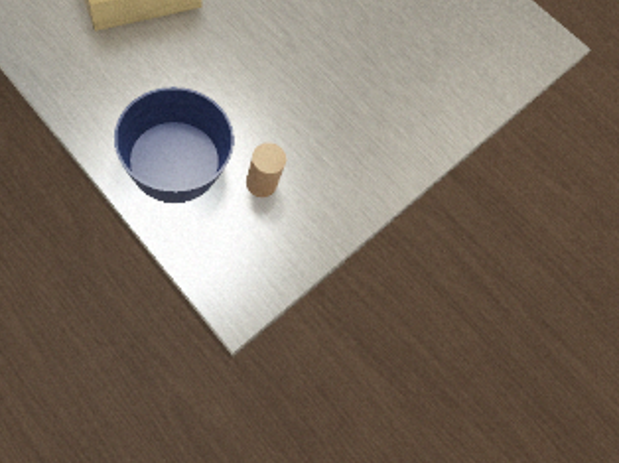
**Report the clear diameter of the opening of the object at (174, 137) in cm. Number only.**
10.8

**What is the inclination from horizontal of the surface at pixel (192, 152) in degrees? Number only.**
0

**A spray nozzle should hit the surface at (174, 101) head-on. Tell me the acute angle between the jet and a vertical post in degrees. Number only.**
79

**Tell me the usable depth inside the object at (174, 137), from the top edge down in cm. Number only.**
4.7

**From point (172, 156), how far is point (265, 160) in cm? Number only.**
10.5

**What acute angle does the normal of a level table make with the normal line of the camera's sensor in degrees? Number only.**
24

